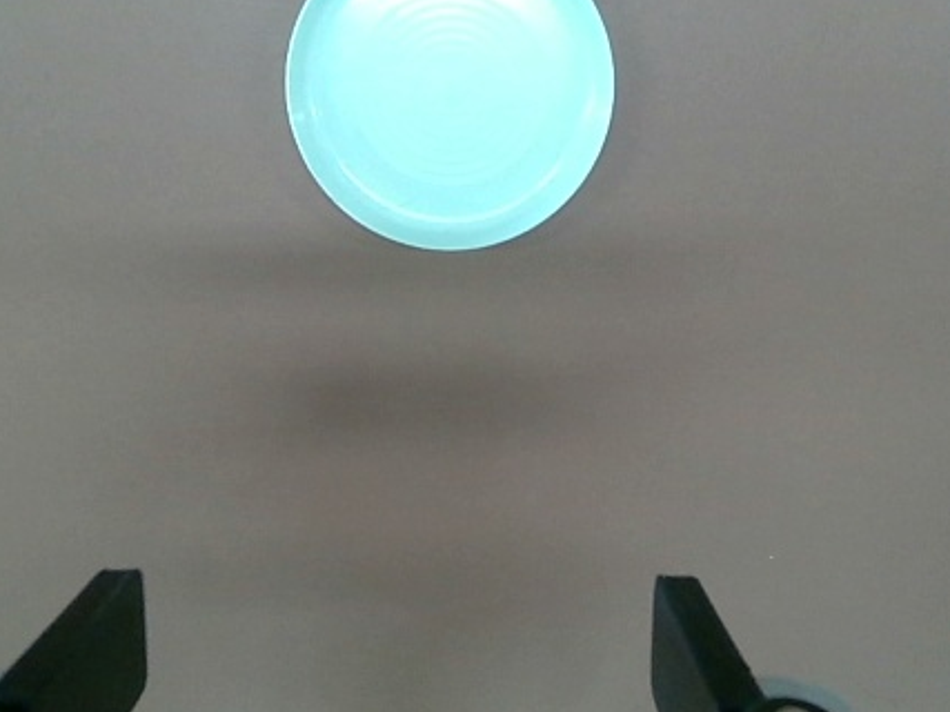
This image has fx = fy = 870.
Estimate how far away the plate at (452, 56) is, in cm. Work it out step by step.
True span ≈ 18.5 cm
Edge pixels: (288, 83), (612, 83)
Span in the image = 612 − 288 = 324 px
Depth = focal length × true span / span in the image = 870 × 18.5 / 324 = 49.7 cm
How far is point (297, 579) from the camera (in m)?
0.569
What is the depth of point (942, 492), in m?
0.567
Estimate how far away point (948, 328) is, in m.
0.541
